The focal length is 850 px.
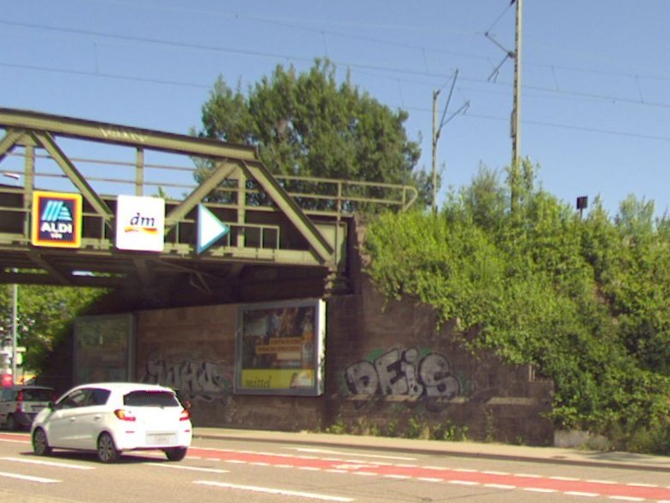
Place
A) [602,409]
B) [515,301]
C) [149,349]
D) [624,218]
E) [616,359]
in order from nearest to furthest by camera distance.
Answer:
[602,409] → [616,359] → [515,301] → [624,218] → [149,349]

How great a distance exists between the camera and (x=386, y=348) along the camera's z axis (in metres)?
24.0

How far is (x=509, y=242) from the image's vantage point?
83.1 feet

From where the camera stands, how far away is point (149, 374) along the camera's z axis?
105 feet

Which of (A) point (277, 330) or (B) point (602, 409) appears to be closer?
(B) point (602, 409)

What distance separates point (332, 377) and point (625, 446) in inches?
381

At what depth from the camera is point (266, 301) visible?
3044 cm

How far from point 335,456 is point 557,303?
7.86 meters

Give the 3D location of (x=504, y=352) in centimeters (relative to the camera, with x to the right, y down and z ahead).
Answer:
(424, 242, 2083)

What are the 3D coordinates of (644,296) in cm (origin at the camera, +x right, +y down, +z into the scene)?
(869, 118, 2305)

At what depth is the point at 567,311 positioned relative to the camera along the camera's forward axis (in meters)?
22.8

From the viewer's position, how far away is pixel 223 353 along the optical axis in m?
29.1

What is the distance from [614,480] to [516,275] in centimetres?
1032

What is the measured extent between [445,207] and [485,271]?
3.58 m

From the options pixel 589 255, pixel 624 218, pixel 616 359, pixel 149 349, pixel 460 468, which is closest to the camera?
pixel 460 468

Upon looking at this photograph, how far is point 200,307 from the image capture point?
1307 inches

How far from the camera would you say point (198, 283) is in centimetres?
3262

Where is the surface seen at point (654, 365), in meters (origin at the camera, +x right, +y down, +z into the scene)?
(8.02, 2.72, 20.45)

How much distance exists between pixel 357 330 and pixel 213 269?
7521mm

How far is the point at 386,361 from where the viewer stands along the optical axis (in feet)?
78.5

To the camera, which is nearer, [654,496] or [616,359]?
[654,496]

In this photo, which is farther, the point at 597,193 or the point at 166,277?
the point at 166,277

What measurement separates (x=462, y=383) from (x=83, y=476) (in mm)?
10890
